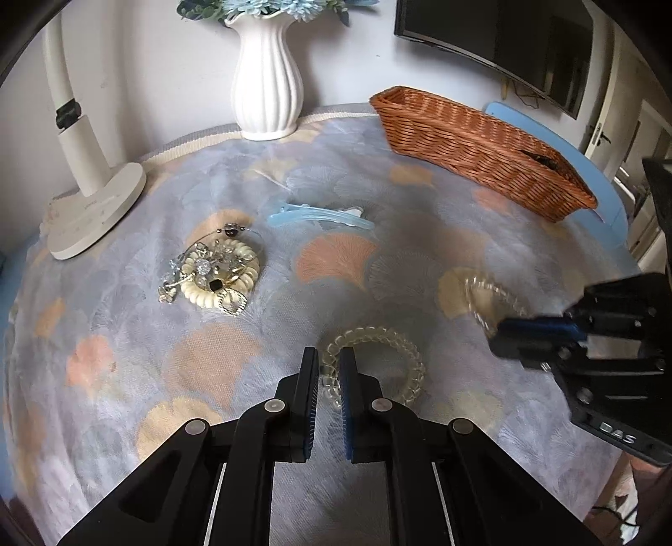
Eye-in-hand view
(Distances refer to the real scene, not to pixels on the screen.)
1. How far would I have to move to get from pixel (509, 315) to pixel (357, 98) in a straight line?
Roughly 0.424 meters.
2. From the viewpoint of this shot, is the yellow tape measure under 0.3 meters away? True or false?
Not in frame.
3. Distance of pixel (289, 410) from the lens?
Roughly 0.078 meters.
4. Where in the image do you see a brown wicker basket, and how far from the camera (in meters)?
(483, 143), 0.187 meters
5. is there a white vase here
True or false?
True.
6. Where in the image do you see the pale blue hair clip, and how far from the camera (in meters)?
(319, 216), 0.185 meters
